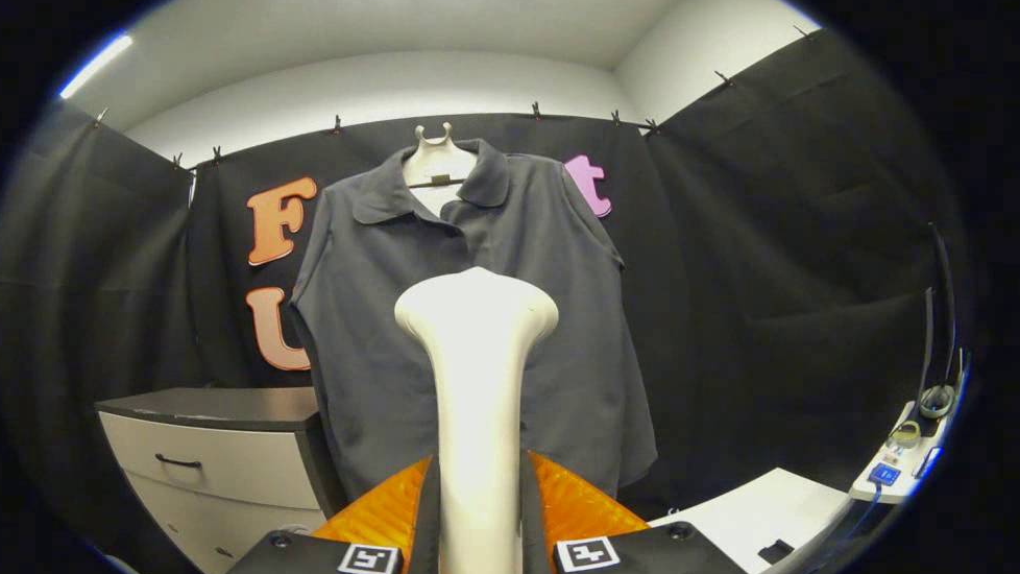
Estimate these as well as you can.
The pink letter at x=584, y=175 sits 1149 millimetres from the camera.
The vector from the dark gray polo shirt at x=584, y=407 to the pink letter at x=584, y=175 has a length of 1085 millimetres.
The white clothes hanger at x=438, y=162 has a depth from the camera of 498 millimetres.
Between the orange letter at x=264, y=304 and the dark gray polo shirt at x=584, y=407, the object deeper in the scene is the orange letter.
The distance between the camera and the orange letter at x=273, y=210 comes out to 1016 millimetres.
